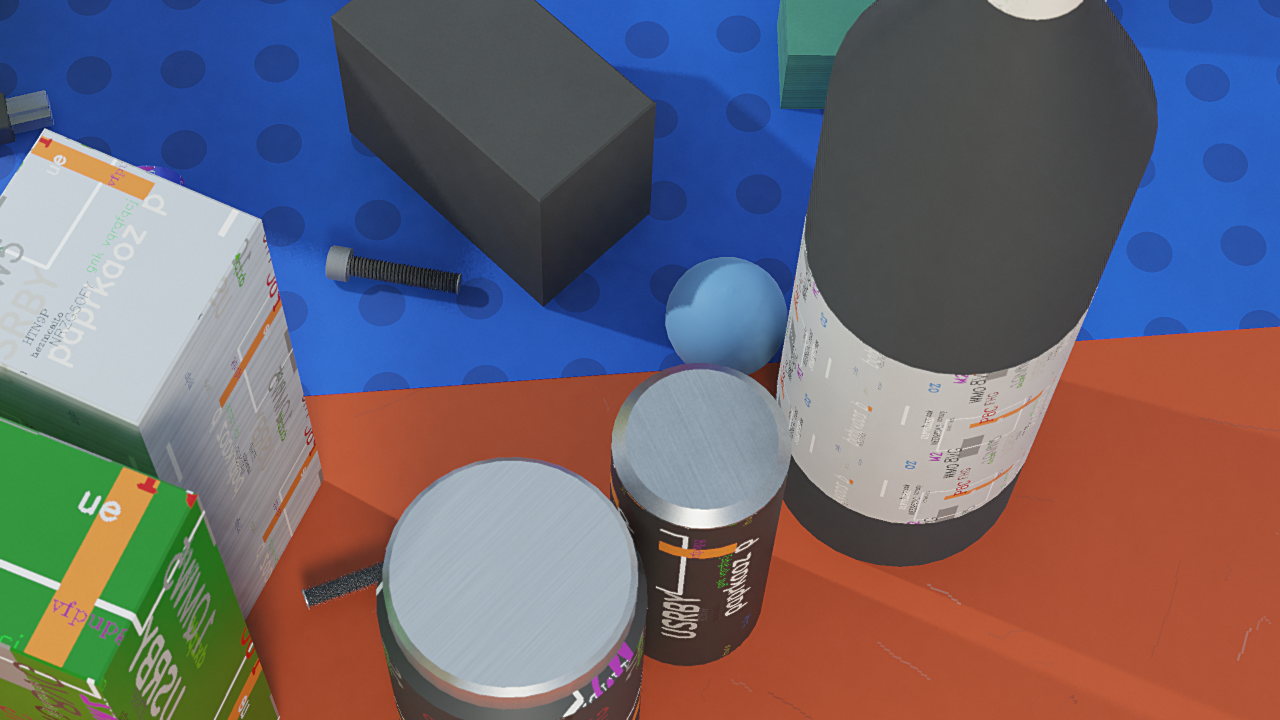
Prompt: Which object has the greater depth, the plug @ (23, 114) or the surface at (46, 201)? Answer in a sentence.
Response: That's the plug @ (23, 114).

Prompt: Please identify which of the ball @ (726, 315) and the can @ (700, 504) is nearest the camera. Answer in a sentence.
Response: The can is in front.

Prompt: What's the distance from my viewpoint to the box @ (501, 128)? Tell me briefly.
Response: Depth: 32.6 inches.

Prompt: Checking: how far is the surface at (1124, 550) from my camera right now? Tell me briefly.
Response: 33.6 inches from the camera.

